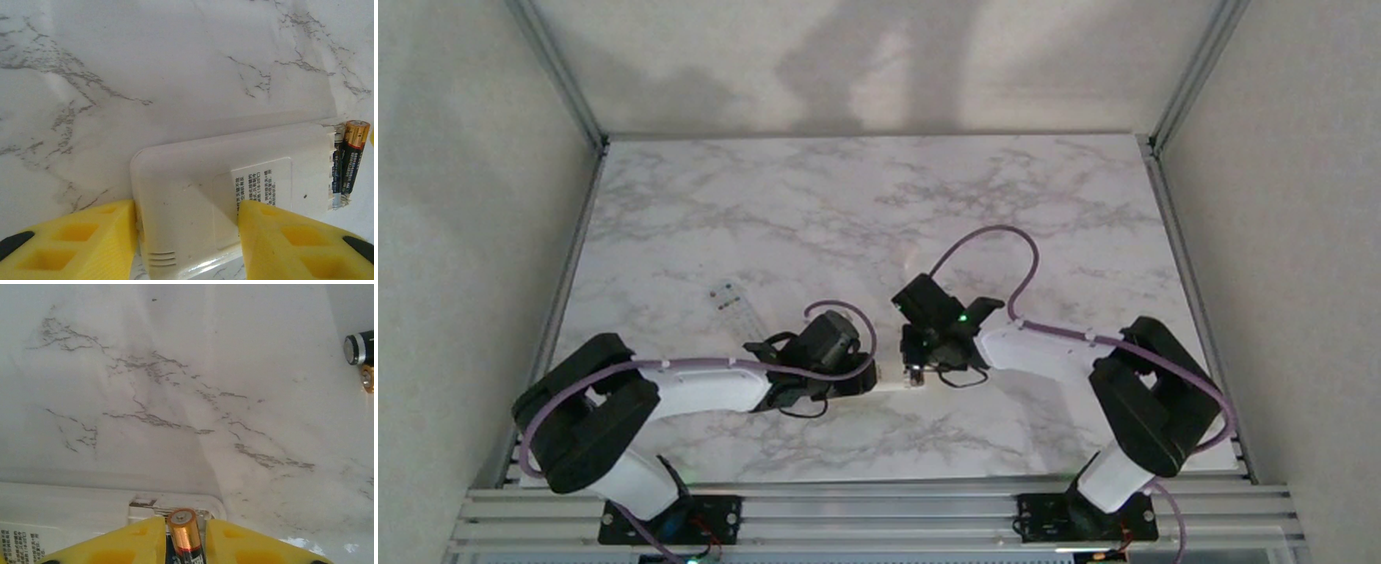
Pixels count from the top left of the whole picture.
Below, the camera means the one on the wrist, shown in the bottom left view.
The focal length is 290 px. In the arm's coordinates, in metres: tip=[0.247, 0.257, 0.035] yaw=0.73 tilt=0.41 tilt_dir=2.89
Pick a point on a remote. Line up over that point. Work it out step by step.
Remote: pixel (60, 507)
Where the gripper would land: (188, 528)
Gap right in the image ≈ -0.054 m
Gap up in the image ≈ -0.001 m
Image right, in the arm's axes = (cos(yaw), sin(yaw)) = (cos(0.73), sin(0.73)) = (0.745, 0.667)
Image up, in the arm's axes = (-sin(yaw), cos(yaw)) = (-0.667, 0.745)
Move = gap right * image right + gap up * image up = -0.054 * (0.745, 0.667) + (-0.001) * (-0.667, 0.745) = (-0.040, -0.037) m
New position = tip + move = (0.247, 0.257) + (-0.040, -0.037) = (0.207, 0.220) m
Distance to move = sqrt((-0.040)^2 + (-0.037)^2) = 0.054 m
Lined up already (within 0.02 m)? 0.054 >= 0.02, so no
